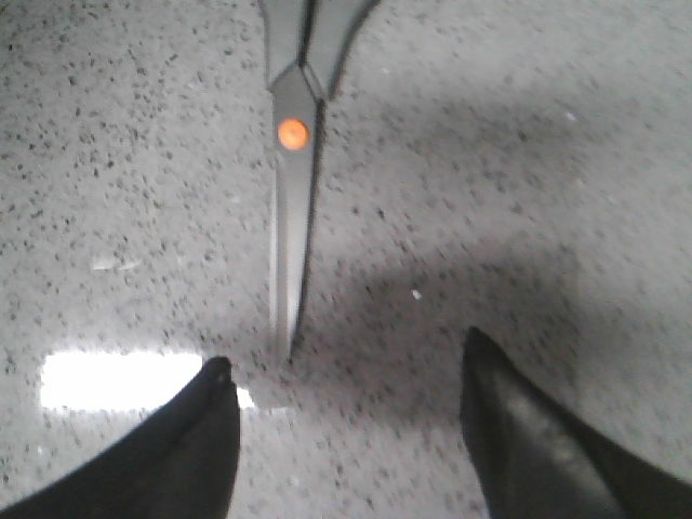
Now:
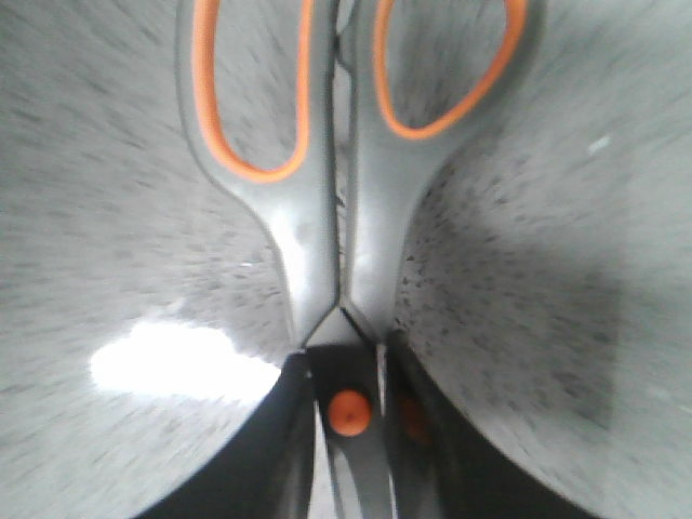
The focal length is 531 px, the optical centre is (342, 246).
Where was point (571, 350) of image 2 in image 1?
[498, 149]
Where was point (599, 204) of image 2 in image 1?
[514, 13]
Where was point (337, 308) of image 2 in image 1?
moved
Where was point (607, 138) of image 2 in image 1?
out of view
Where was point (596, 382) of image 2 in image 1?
[522, 177]
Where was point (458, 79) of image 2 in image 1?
out of view
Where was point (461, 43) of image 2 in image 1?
out of view
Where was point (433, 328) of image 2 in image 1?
[369, 137]
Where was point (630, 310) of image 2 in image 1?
[548, 109]
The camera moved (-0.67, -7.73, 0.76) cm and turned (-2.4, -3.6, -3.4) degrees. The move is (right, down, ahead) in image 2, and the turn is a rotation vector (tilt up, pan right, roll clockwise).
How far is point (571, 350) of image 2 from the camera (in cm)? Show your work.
Same point in image 1: (498, 149)
Lens distortion: small
Corrected for the turn = (498, 149) rotated by (2.4, 3.6, 3.4) degrees = (543, 134)
Disparity in y = 134 − 350 = -216 px
Pixels from centre = 134 − 246 = -112 px
Depth = (focal length × move down − pixels from centre × move ahead) / disparity = (531 × (-7.73) − (-112) × 0.76) / (-216) = (-4104.63 − (-85.12)) / (-216) = -4019.51 / (-216) = 18.6 cm
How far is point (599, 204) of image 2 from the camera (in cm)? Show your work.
Same point in image 1: (514, 13)
Lens distortion: small
Corrected for the turn = (514, 13) rotated by (2.4, 3.6, 3.4) degrees = (570, -8)
Disparity in y = -8 − 204 = -212 px
Pixels from centre = -8 − 246 = -254 px
Depth = (focal length × move down − pixels from centre × move ahead) / disparity = (531 × (-7.73) − (-254) × 0.76) / (-212) = (-4104.63 − (-193.04)) / (-212) = -3911.59 / (-212) = 18.5 cm
